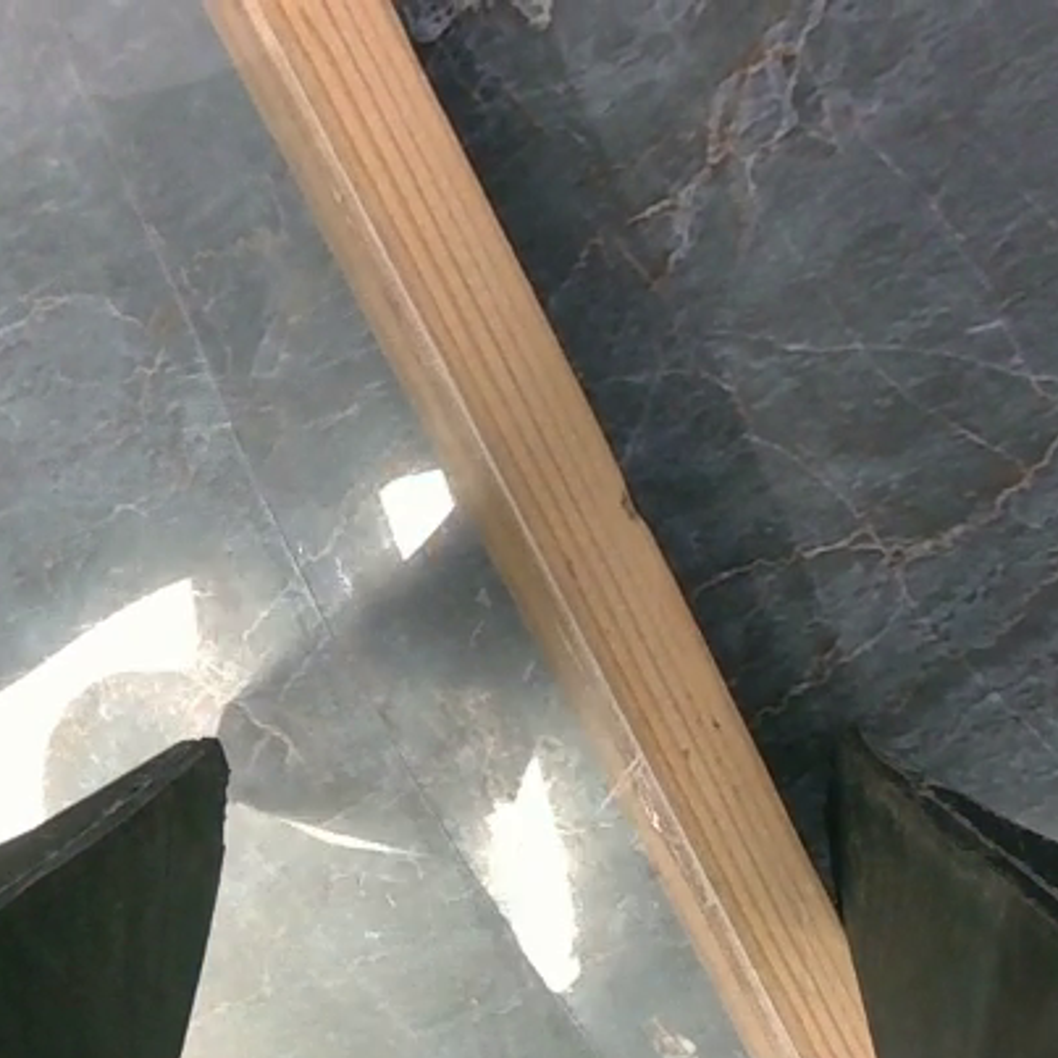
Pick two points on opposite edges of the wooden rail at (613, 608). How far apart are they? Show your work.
Physical span ≈ 2.1 cm
Edges: (542, 646), (673, 578)
Span in pixels = √((673 − 542)² + (646 − 578)²) = 148 px
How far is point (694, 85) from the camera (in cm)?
13.1
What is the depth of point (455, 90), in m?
0.14
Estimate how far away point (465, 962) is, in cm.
18.5
